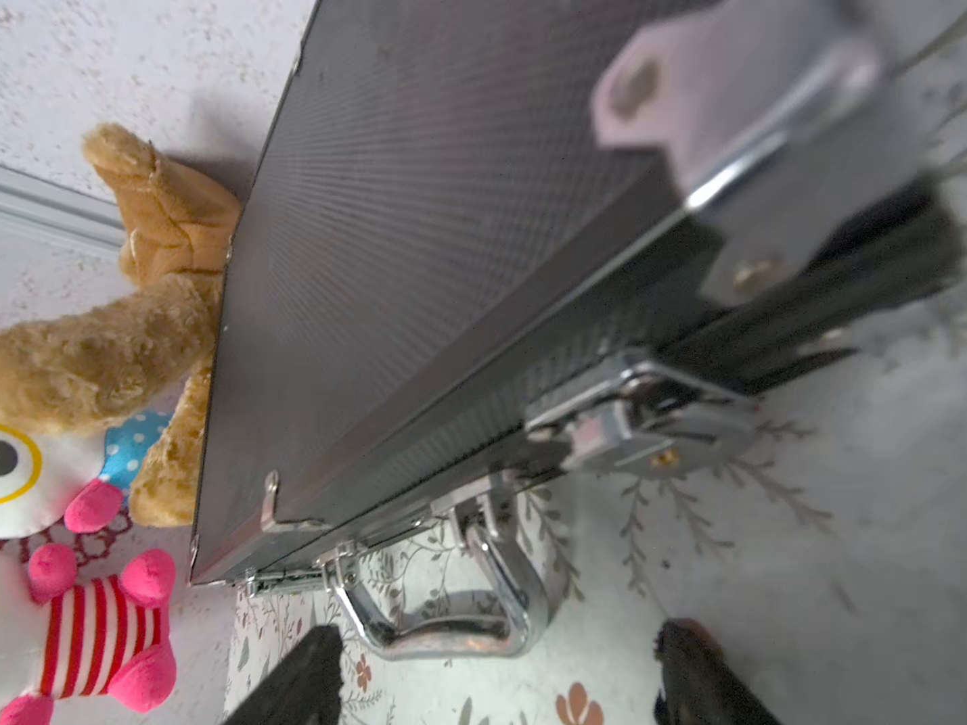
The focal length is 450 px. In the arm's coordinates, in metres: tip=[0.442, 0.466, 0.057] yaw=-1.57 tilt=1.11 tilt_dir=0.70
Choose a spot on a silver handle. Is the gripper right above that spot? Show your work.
Silver handle: pixel (471, 635)
Going straight down, the gripper lands at: (604, 639)
Offset right in the picture ≈ -0.042 m
Offset up in the picture ≈ -0.003 m
Picture right, in the arm's axes = (cos(yaw), sin(yaw)) = (cos(-1.57), sin(-1.57)) = (0.001, -1.000)
Picture up, in the arm's axes = (-sin(yaw), cos(yaw)) = (1.000, 0.001)
Move = offset right × picture right + offset up × picture up = -0.042 × (0.001, -1.000) + (-0.003) × (1.000, 0.001) = (-0.003, 0.042) m
Target = tip + move = (0.442, 0.466) + (-0.003, 0.042) = (0.439, 0.508) m
Length of the move = √((-0.003)² + 0.042²) = 0.042 m
Lined up (within 0.02 m)? 0.042 ≥ 0.02, so no
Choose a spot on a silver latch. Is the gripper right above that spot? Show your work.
Silver latch: pixel (647, 421)
Going straight down, the gripper lands at: (604, 639)
Offset right in the picture ≈ 0.044 m
Offset up in the picture ≈ 0.039 m
Picture right, in the arm's axes = (cos(yaw), sin(yaw)) = (cos(-1.57), sin(-1.57)) = (0.001, -1.000)
Picture up, in the arm's axes = (-sin(yaw), cos(yaw)) = (1.000, 0.001)
Move = offset right × picture right + offset up × picture up = 0.044 × (0.001, -1.000) + 0.039 × (1.000, 0.001) = (0.039, -0.044) m
Target = tip + move = (0.442, 0.466) + (0.039, -0.044) = (0.481, 0.422) m
Length of the move = √(0.039² + (-0.044)²) = 0.059 m
Lined up (within 0.02 m)? 0.059 ≥ 0.02, so no
